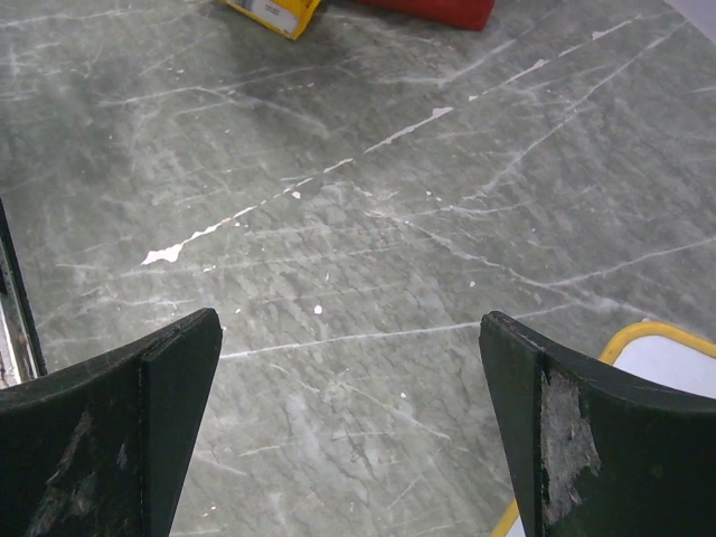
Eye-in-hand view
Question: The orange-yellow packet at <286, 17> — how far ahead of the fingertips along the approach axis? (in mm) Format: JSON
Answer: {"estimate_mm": 422}

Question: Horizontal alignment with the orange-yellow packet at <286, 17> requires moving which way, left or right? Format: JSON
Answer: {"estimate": "left"}

